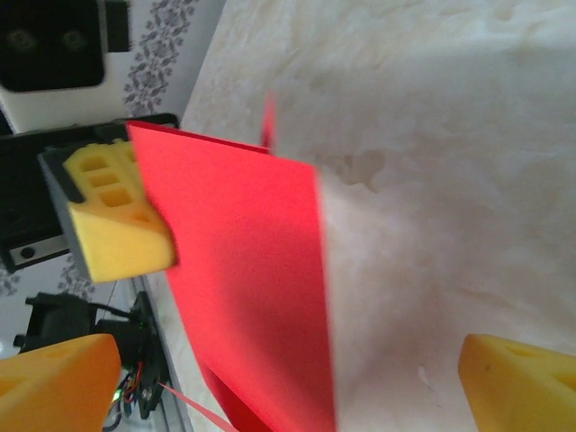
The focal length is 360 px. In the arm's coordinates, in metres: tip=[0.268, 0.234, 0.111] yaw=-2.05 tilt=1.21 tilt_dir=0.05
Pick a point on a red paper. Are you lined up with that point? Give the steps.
Red paper: at (237, 204)
Going straight down, the gripper lands at: (290, 353)
Offset right in the picture ≈ 0.012 m, ignoring height (the point only appears left of the landing spot because of the viewpoint)
Offset up in the picture ≈ 0.031 m
Picture right, in the arm's axes = (cos(yaw), sin(yaw)) = (cos(-2.05), sin(-2.05)) = (-0.461, -0.887)
Picture up, in the arm's axes = (-sin(yaw), cos(yaw)) = (0.887, -0.461)
Move = offset right × picture right + offset up × picture up = 0.012 × (-0.461, -0.887) + 0.031 × (0.887, -0.461) = (0.022, -0.025) m
Goal = tip + move = (0.268, 0.234) + (0.022, -0.025) = (0.290, 0.209) m
Distance to move = √(0.022² + (-0.025)²) = 0.033 m
Lined up (within 0.02 m)? 0.033 ≥ 0.02, so no
